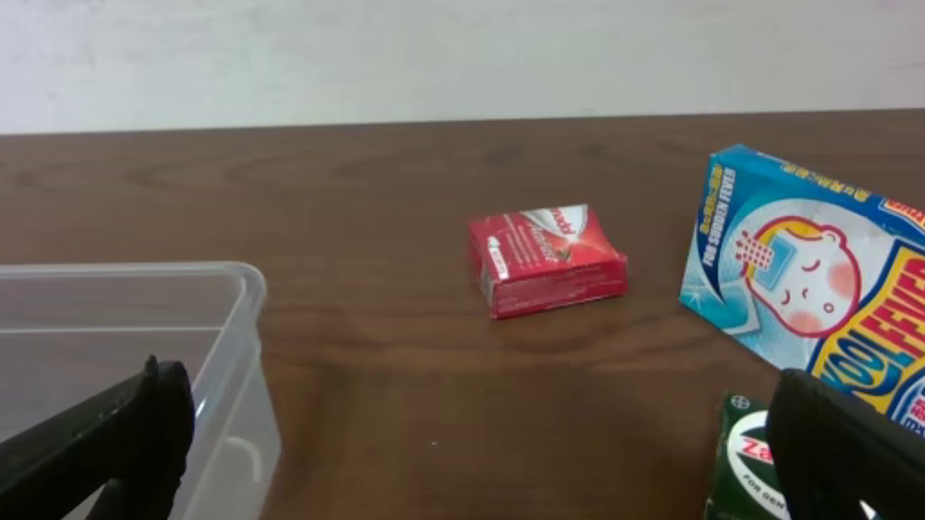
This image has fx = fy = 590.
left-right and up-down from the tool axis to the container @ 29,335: Left 21.1 centimeters, down 9.9 centimeters
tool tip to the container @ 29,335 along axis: 14.6 centimeters
